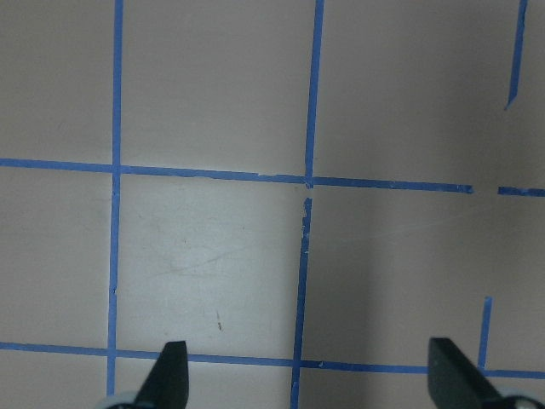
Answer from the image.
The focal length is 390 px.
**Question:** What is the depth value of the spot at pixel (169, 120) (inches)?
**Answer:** 19.0 inches

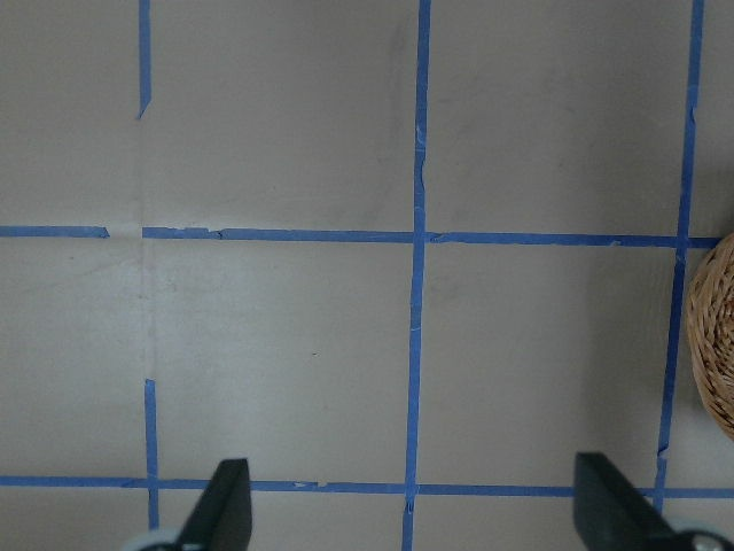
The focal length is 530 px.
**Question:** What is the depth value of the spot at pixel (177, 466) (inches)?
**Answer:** 19.8 inches

